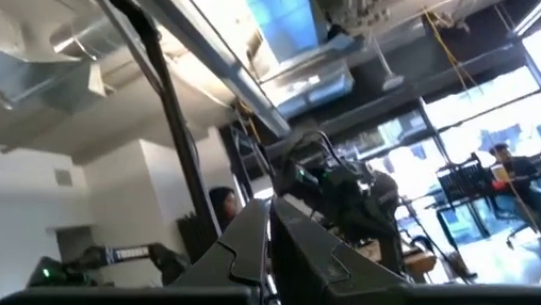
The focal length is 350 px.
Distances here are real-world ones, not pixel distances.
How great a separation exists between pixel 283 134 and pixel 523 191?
241.7cm

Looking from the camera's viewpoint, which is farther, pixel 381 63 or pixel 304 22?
pixel 381 63

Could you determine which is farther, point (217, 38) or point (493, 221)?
point (493, 221)

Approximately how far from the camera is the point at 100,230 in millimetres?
3238

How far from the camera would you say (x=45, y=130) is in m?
2.710

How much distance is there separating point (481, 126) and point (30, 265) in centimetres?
435.4

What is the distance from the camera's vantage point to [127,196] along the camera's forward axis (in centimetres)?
324.2

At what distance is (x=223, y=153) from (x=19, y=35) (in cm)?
218.3

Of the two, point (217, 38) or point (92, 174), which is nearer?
point (217, 38)

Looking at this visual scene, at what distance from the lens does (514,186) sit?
3596mm

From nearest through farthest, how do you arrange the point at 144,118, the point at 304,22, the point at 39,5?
the point at 39,5, the point at 304,22, the point at 144,118

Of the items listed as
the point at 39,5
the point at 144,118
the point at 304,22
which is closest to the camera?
the point at 39,5

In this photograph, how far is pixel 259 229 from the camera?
8.2 cm

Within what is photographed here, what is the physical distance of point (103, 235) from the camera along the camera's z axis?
322.4 centimetres

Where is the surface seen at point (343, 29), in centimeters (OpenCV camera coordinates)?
(54.0, -92.3, 268.0)

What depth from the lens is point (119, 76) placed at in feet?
8.261

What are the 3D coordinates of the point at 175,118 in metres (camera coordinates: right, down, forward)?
(-0.230, -0.081, 0.822)

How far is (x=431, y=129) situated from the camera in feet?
12.422

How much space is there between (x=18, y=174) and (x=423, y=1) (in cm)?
383.8

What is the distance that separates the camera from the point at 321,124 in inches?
151.00

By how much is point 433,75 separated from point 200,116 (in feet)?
8.016

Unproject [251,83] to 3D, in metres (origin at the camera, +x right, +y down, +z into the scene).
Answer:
(-0.129, -0.456, 2.323)

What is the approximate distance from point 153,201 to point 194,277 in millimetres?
3333
